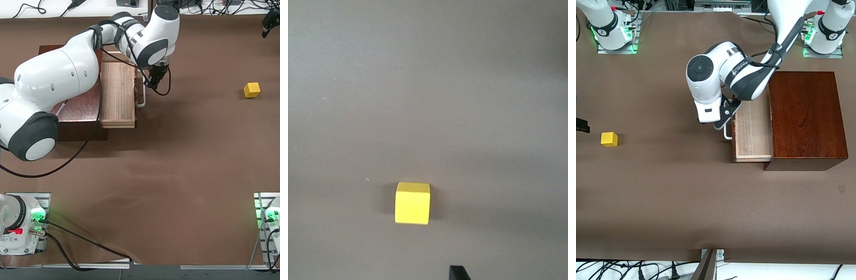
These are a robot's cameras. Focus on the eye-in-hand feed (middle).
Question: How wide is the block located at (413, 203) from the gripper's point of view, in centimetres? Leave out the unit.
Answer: 5.1

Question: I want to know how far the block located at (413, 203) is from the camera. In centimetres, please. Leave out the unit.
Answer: 40.4

